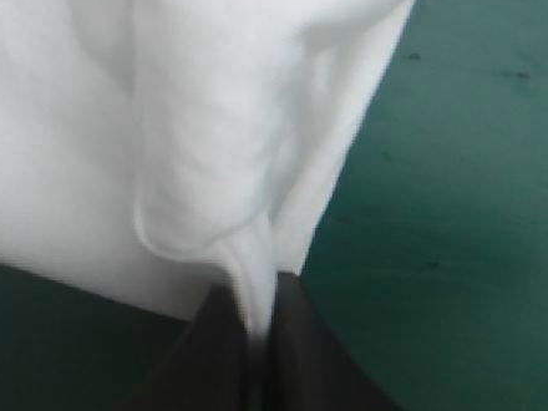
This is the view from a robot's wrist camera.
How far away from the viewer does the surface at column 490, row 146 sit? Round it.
12 cm
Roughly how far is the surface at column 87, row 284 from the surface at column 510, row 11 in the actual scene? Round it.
10 cm
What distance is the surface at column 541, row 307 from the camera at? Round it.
13 cm
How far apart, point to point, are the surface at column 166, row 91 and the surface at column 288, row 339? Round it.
5 cm
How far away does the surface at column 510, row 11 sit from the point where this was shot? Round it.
11 cm
